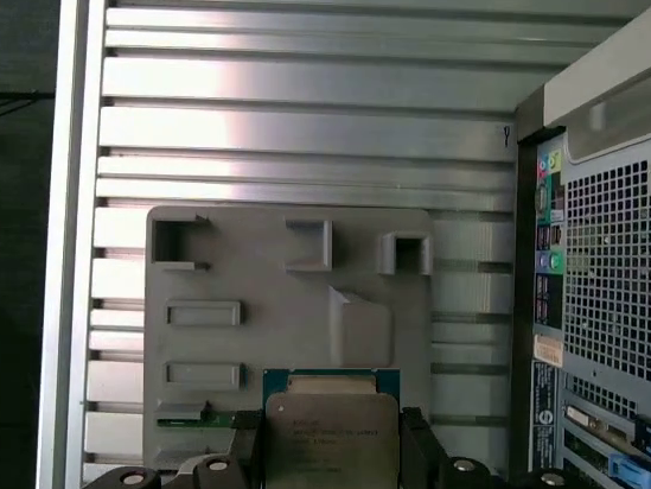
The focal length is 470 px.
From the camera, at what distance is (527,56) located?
37.9 centimetres

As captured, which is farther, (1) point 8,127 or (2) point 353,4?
(1) point 8,127

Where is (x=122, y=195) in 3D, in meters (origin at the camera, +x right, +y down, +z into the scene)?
(-0.160, -0.039, 0.362)

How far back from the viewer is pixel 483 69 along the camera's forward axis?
37.8cm

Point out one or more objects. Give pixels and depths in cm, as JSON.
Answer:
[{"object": "cpu", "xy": [331, 451], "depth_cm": 15.0}, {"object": "grey holder", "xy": [282, 312], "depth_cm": 35.7}]

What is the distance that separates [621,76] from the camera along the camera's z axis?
0.792ft

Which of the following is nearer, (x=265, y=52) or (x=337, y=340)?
(x=337, y=340)

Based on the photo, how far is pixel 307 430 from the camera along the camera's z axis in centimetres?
15.0

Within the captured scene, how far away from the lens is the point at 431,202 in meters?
0.37

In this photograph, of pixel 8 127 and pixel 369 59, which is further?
pixel 8 127

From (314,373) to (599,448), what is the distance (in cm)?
23.0

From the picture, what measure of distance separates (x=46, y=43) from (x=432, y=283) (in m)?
1.32

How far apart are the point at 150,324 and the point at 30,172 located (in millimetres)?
1092

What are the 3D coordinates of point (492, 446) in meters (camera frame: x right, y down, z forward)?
(0.129, 0.157, 0.369)

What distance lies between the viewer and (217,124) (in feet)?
1.20

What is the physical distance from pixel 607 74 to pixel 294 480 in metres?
0.25

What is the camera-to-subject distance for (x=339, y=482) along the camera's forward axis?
14.9cm

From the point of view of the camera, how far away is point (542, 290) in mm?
344
